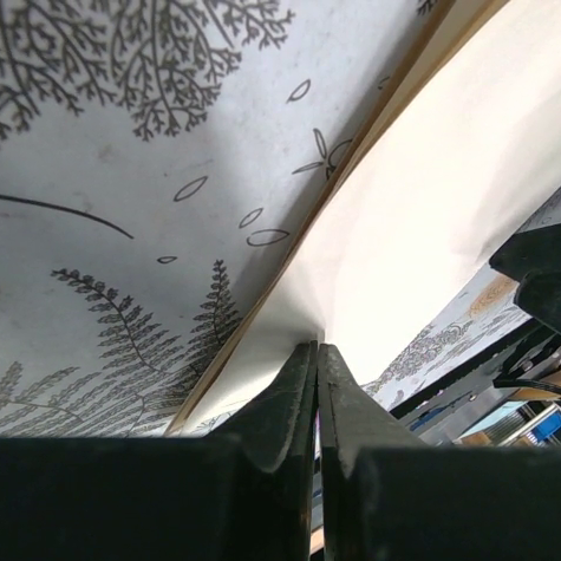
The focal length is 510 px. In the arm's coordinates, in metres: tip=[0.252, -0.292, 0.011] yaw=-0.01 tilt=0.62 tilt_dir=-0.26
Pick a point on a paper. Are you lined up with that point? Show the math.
Paper: pixel (537, 89)
Where the gripper would land if lowered vertically: (310, 346)
Error right in the picture ≈ 0.060 m
Error up in the picture ≈ 0.066 m
Picture right, in the arm's axes = (cos(yaw), sin(yaw)) = (cos(-0.01), sin(-0.01)) = (1.000, -0.010)
Picture up, in the arm's axes = (-sin(yaw), cos(yaw)) = (0.010, 1.000)
Move = error right * picture right + error up * picture up = 0.060 * (1.000, -0.010) + 0.066 * (0.010, 1.000) = (0.061, 0.065) m
Goal = tip + move = (0.252, -0.292) + (0.061, 0.065) = (0.313, -0.227) m
Distance to move = sqrt(0.061^2 + 0.065^2) = 0.089 m
Lined up (within 0.02 m)? 0.089 >= 0.02, so no
